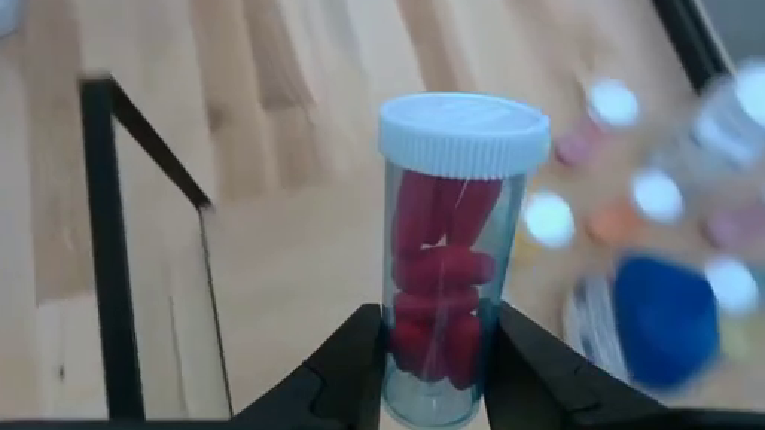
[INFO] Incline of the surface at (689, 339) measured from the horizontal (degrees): 6°
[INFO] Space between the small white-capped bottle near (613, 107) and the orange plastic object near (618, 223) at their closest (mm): 34 mm
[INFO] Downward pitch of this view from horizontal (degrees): 71°
